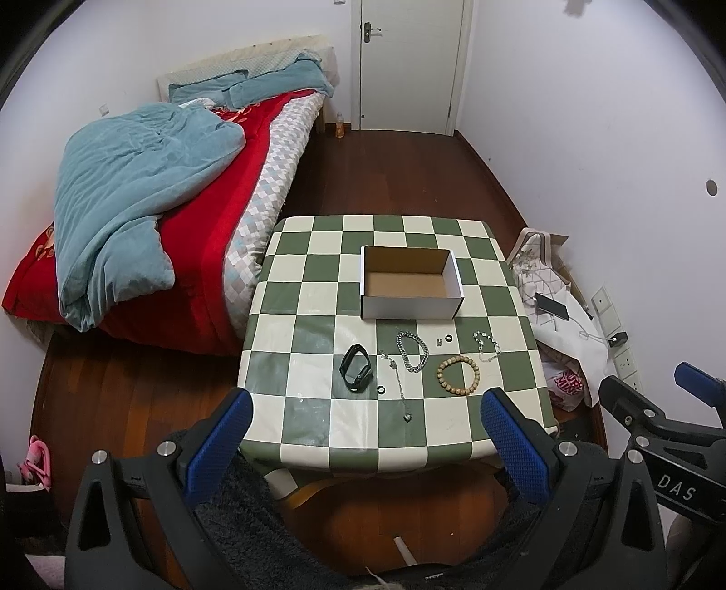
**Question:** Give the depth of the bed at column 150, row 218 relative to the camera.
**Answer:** 52 centimetres.

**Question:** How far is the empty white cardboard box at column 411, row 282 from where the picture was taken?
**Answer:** 56 centimetres.

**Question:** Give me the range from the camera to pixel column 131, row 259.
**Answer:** 44 centimetres.

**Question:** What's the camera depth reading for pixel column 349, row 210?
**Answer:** 139 centimetres.

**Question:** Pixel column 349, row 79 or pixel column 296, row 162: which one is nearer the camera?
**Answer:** Pixel column 296, row 162.

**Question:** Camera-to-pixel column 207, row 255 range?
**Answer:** 53 centimetres.

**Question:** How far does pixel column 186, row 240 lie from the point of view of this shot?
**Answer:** 55 centimetres.

